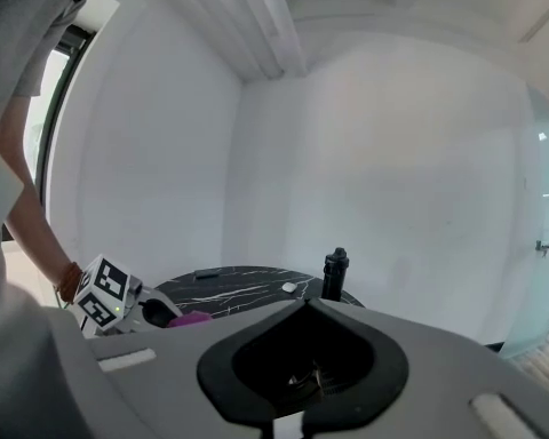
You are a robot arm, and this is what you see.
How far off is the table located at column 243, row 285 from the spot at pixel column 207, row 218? 64.5 centimeters.
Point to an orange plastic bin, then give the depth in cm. Not in view.
